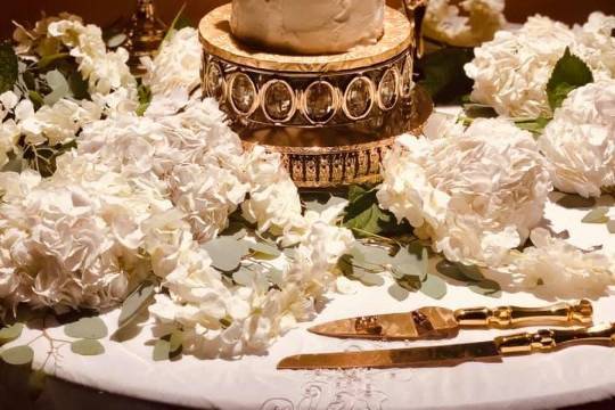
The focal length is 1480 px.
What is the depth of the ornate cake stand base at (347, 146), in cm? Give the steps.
Endpoints: (245, 143), (429, 95)
True span: about 22.5 cm
Span in pixels = sqrt((429 - 245)^2 + (143 - 95)^2) = 190 px
Distance = focal length * true span / span in pixels = 1480 * 22.5 / 190 = 175.3 cm
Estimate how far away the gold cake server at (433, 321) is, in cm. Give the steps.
Endpoints: (310, 328), (593, 316)
True span: about 29.0 cm
Span in pixels = sqrt((593 - 310)^2 + (328 - 316)^2) = 283 px
Distance = focal length * true span / span in pixels = 1480 * 29.0 / 283 = 151.7 cm
